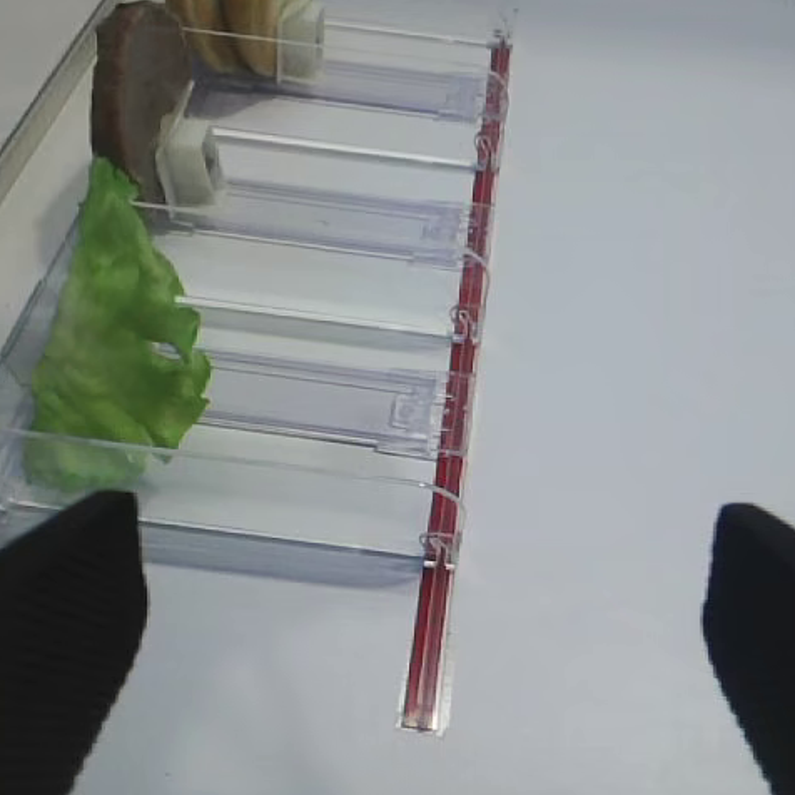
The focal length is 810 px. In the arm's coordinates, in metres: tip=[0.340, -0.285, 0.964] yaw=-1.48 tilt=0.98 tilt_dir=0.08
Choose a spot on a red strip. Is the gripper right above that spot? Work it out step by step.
Red strip: at (460, 415)
Spot straight below the gripper: (423, 751)
Offset right in the image ≈ 0.014 m
Offset up in the image ≈ 0.128 m
Image right, in the arm's axes = (cos(yaw), sin(yaw)) = (cos(-1.48), sin(-1.48)) = (0.091, -0.996)
Image up, in the arm's axes = (-sin(yaw), cos(yaw)) = (0.996, 0.091)
Move = offset right × image right + offset up × image up = 0.014 × (0.091, -0.996) + 0.128 × (0.996, 0.091) = (0.129, -0.002) m
Goal = tip + move = (0.340, -0.285) + (0.129, -0.002) = (0.469, -0.287) m
Distance to move = √(0.129² + (-0.002)²) = 0.129 m
Lined up (within 0.02 m)? 0.129 ≥ 0.02, so no
